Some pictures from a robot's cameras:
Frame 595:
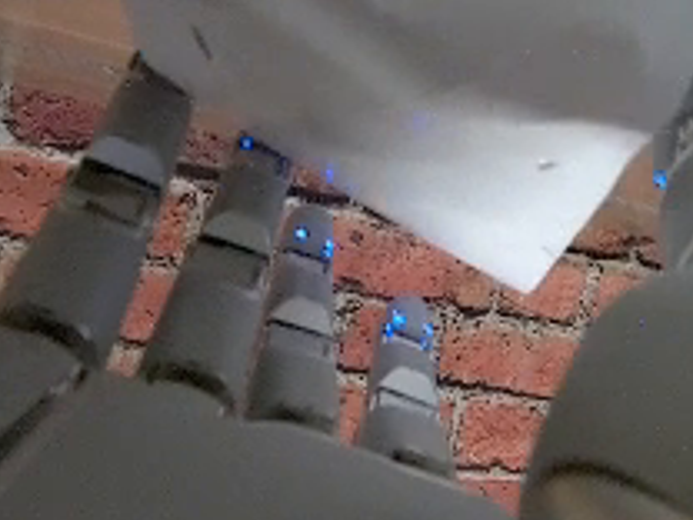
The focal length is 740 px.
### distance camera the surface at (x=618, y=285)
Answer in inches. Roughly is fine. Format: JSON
{"estimate_in": 29}

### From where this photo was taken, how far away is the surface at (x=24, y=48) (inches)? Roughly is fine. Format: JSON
{"estimate_in": 13}

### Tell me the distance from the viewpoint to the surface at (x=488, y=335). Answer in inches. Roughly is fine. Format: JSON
{"estimate_in": 28}

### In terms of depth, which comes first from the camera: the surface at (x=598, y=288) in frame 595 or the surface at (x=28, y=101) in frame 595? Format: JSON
{"estimate": "surface at (x=28, y=101) in frame 595"}

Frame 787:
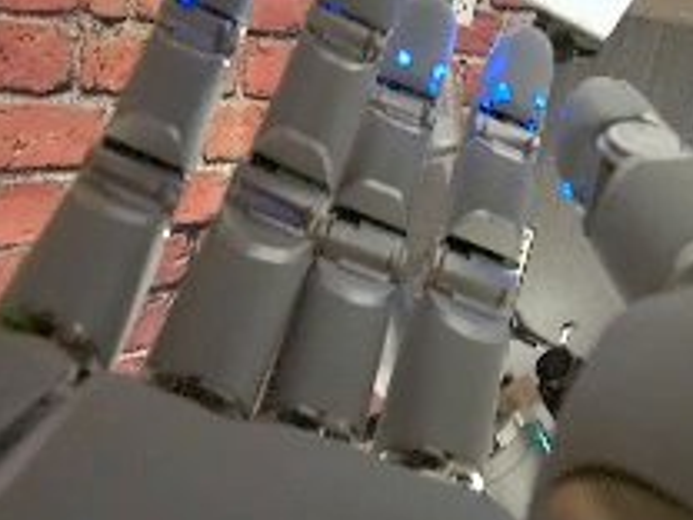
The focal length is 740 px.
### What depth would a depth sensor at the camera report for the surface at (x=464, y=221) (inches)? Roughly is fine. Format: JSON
{"estimate_in": 5}

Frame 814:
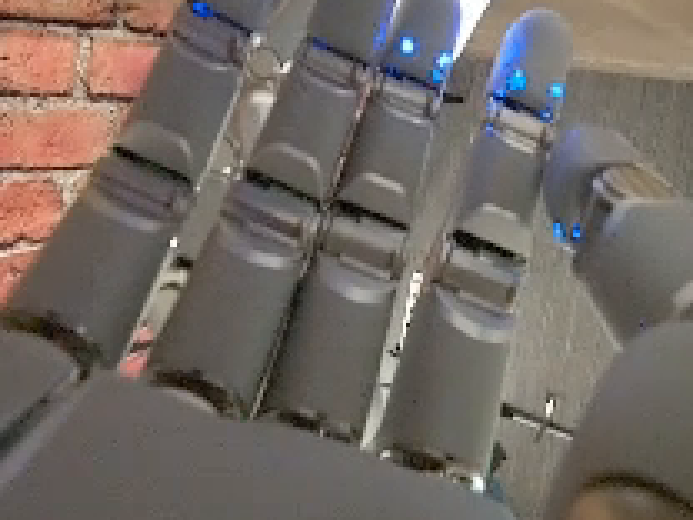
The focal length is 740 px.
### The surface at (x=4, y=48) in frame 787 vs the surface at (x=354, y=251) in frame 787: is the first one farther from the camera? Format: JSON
{"estimate": true}

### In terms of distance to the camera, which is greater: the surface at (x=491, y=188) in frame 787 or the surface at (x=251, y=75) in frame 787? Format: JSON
{"estimate": "surface at (x=251, y=75) in frame 787"}

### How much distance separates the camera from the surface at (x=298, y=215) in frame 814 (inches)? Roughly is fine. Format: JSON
{"estimate_in": 5}

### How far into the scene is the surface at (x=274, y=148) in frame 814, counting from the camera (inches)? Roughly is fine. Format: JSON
{"estimate_in": 5}

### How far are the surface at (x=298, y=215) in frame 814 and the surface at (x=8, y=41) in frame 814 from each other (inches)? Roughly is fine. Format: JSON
{"estimate_in": 28}

